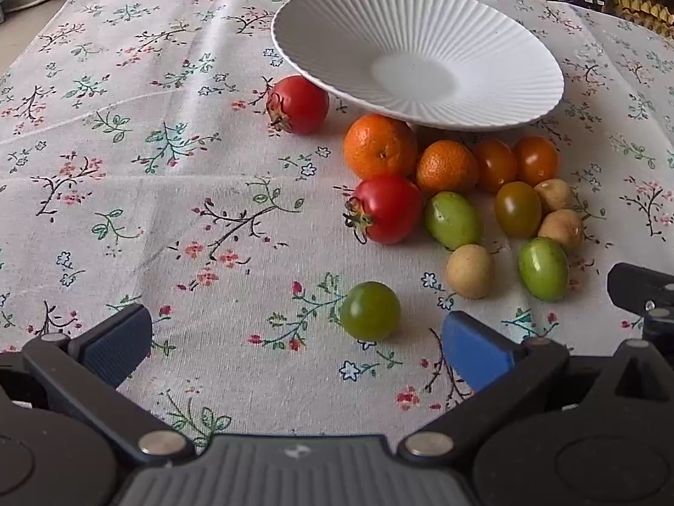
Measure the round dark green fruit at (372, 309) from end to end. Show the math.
Physical size: about 2.7 cm
Opposite edges: (353, 337), (388, 287)
Size in the image = sqrt((388 - 353)^2 + (337 - 287)^2) = 61 px
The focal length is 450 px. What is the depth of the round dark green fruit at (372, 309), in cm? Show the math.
Distance = focal length * physical size / size in the image = 450 * 2.7 / 61 = 19.9 cm
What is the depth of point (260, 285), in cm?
22.4
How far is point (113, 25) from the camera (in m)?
0.391
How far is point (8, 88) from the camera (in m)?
0.334
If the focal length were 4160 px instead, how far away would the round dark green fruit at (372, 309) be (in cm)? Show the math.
Distance = focal length * physical size / size in the image = 4160 * 2.7 / 61 = 184.1 cm
